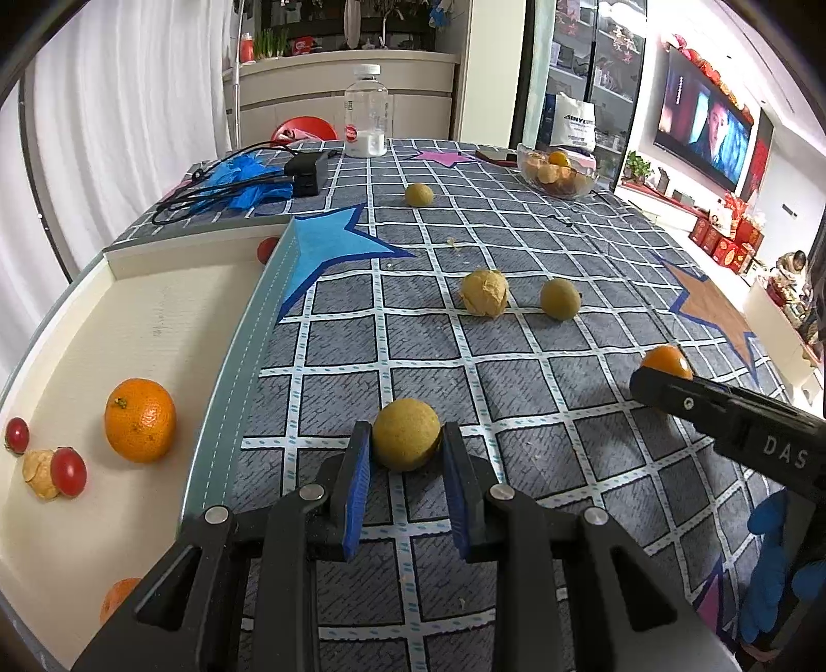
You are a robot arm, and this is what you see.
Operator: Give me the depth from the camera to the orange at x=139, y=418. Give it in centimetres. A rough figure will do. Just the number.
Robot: 9
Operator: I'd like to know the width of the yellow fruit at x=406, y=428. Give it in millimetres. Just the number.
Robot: 24
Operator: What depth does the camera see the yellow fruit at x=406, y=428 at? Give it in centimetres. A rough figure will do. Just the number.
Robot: 11
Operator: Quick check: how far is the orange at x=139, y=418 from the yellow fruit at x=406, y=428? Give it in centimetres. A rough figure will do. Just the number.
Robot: 11
